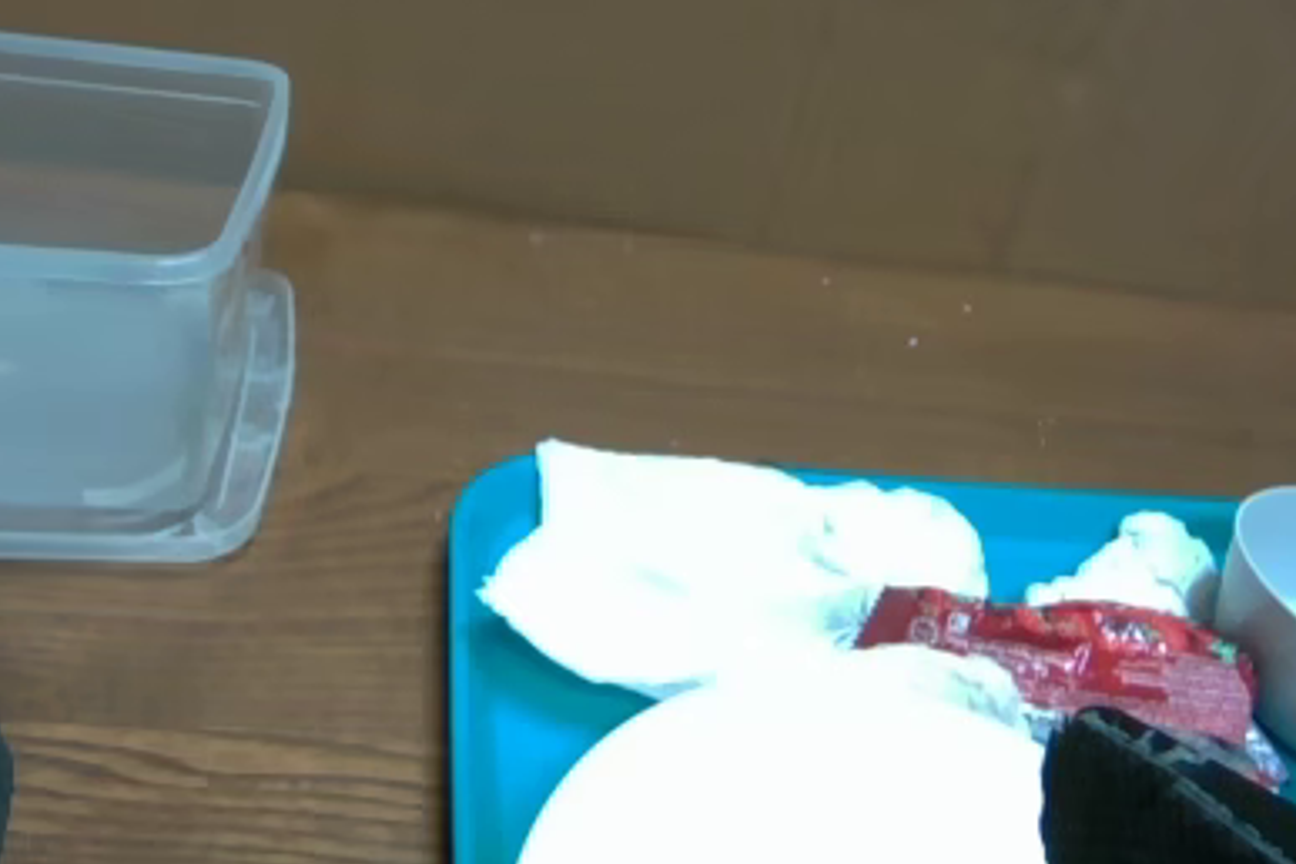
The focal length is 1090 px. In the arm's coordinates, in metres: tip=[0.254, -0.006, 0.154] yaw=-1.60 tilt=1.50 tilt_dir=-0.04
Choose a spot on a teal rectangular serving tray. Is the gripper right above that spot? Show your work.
Teal rectangular serving tray: pixel (534, 714)
Spot straight below the gripper: below the image
Gap right in the image: about 0.026 m
Gap up in the image: about 0.149 m
Image right, in the arm's axes = (cos(yaw), sin(yaw)) = (cos(-1.60), sin(-1.60)) = (-0.029, -1.000)
Image up, in the arm's axes = (-sin(yaw), cos(yaw)) = (1.000, -0.029)
Move = gap right * image right + gap up * image up = 0.026 * (-0.029, -1.000) + 0.149 * (1.000, -0.029) = (0.148, -0.030) m
New position = tip + move = (0.254, -0.006) + (0.148, -0.030) = (0.402, -0.036) m
Length of the move = sqrt(0.148^2 + (-0.030)^2) = 0.151 m
Lined up (within 0.02 m)? 0.151 >= 0.02, so no
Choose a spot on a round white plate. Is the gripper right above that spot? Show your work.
Round white plate: pixel (792, 825)
Spot straight below the gripper: below the image
Gap right in the image: about 0.092 m
Gap up in the image: about 0.116 m
Image right, in the arm's axes = (cos(yaw), sin(yaw)) = (cos(-1.60), sin(-1.60)) = (-0.029, -1.000)
Image up, in the arm's axes = (-sin(yaw), cos(yaw)) = (1.000, -0.029)
Move = gap right * image right + gap up * image up = 0.092 * (-0.029, -1.000) + 0.116 * (1.000, -0.029) = (0.113, -0.095) m
New position = tip + move = (0.254, -0.006) + (0.113, -0.095) = (0.367, -0.101) m
Length of the move = sqrt(0.113^2 + (-0.095)^2) = 0.148 m
Lined up (within 0.02 m)? 0.148 >= 0.02, so no
